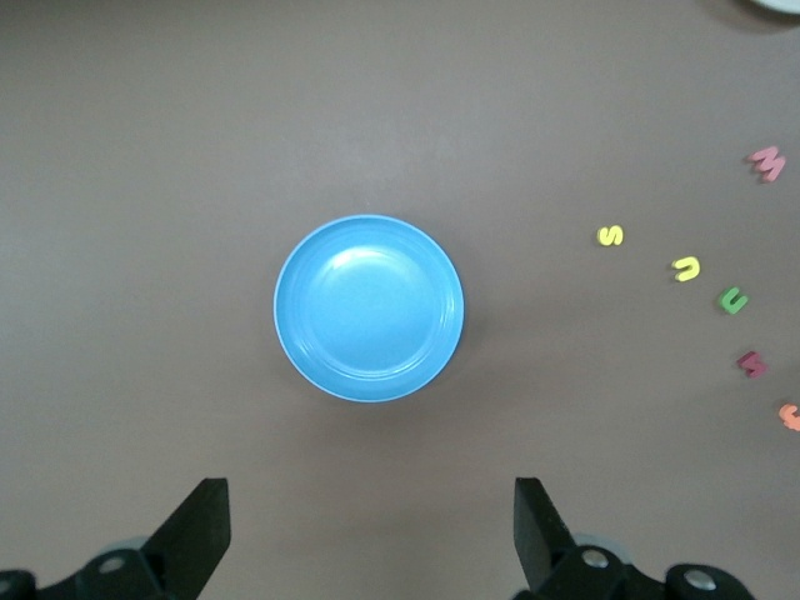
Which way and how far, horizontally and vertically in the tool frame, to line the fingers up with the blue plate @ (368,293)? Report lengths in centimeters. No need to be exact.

3cm left, then 4cm up

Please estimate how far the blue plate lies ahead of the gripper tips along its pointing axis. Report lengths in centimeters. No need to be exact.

About 36cm

